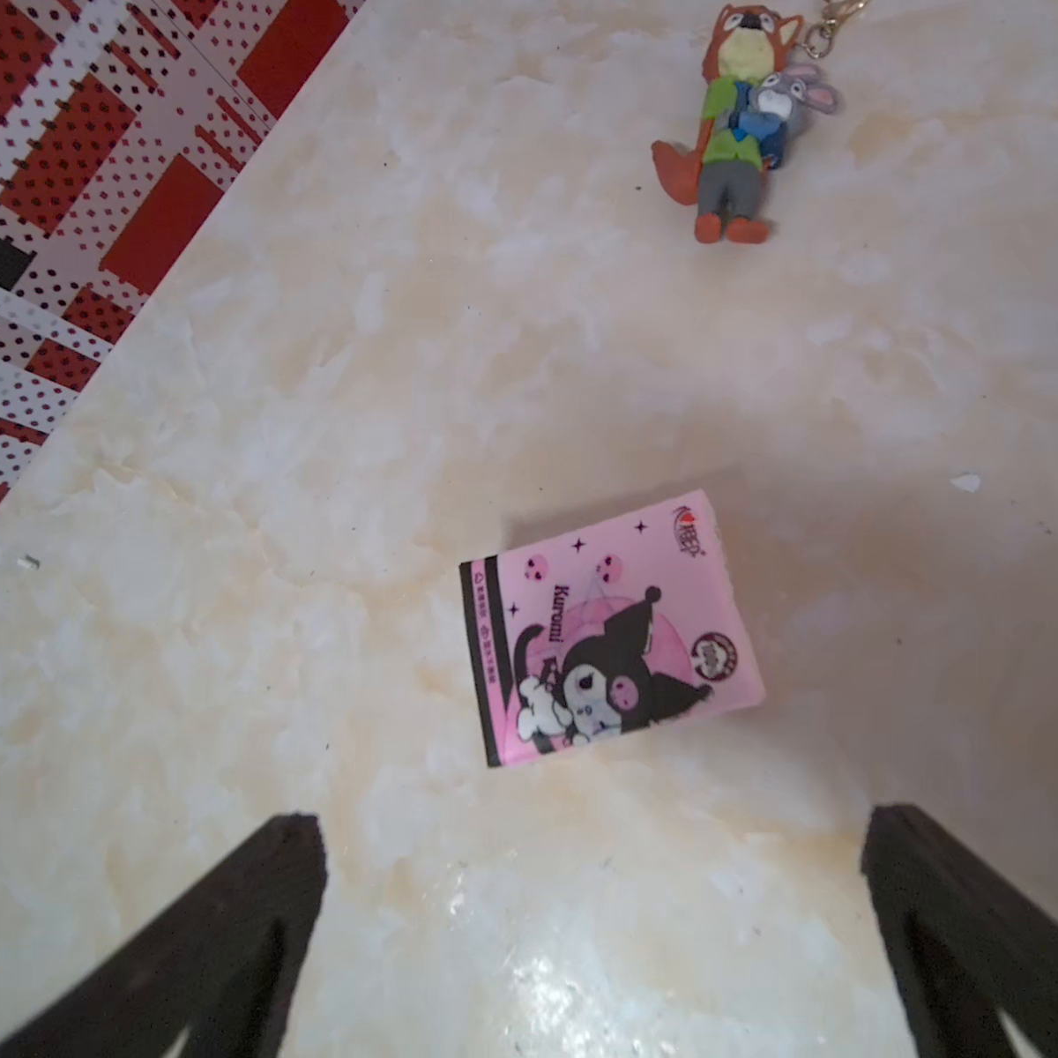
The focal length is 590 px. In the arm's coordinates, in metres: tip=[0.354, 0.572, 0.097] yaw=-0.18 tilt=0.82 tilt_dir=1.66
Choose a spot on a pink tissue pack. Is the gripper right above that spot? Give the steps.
Pink tissue pack: pixel (601, 614)
Going straight down, the gripper lands at: (664, 806)
Gap right in the picture ≈ -0.009 m
Gap up in the picture ≈ 0.045 m
Picture right, in the arm's axes = (cos(yaw), sin(yaw)) = (cos(-0.18), sin(-0.18)) = (0.984, -0.179)
Picture up, in the arm's axes = (-sin(yaw), cos(yaw)) = (0.179, 0.984)
Move = gap right * picture right + gap up * picture up = -0.009 * (0.984, -0.179) + 0.045 * (0.179, 0.984) = (-0.001, 0.046) m
Goal = tip + move = (0.354, 0.572) + (-0.001, 0.046) = (0.353, 0.618) m
Length of the move = sqrt((-0.001)^2 + 0.046^2) = 0.046 m
Lined up (within 0.02 m)? 0.046 >= 0.02, so no
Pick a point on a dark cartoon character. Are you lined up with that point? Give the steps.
Dark cartoon character: pixel (607, 696)
Going straight down, the gripper lands at: (664, 806)
Gap right in the picture ≈ -0.009 m
Gap up in the picture ≈ 0.026 m
Picture right, in the arm's axes = (cos(yaw), sin(yaw)) = (cos(-0.18), sin(-0.18)) = (0.984, -0.179)
Picture up, in the arm's axes = (-sin(yaw), cos(yaw)) = (0.179, 0.984)
Move = gap right * picture right + gap up * picture up = -0.009 * (0.984, -0.179) + 0.026 * (0.179, 0.984) = (-0.004, 0.027) m
Goal = tip + move = (0.354, 0.572) + (-0.004, 0.027) = (0.350, 0.599) m
Length of the move = sqrt((-0.004)^2 + 0.027^2) = 0.027 m
Lined up (within 0.02 m)? 0.027 >= 0.02, so no
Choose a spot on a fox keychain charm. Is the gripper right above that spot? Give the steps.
Fox keychain charm: pixel (766, 90)
Going straight down, the gripper lands at: (664, 806)
Gap right in the picture ≈ 0.045 m
Gap up in the picture ≈ 0.203 m
Picture right, in the arm's axes = (cos(yaw), sin(yaw)) = (cos(-0.18), sin(-0.18)) = (0.984, -0.179)
Picture up, in the arm's axes = (-sin(yaw), cos(yaw)) = (0.179, 0.984)
Move = gap right * picture right + gap up * picture up = 0.045 * (0.984, -0.179) + 0.203 * (0.179, 0.984) = (0.081, 0.192) m
Goal = tip + move = (0.354, 0.572) + (0.081, 0.192) = (0.435, 0.764) m
Length of the move = sqrt(0.081^2 + 0.192^2) = 0.208 m
Lined up (within 0.02 m)? 0.208 >= 0.02, so no
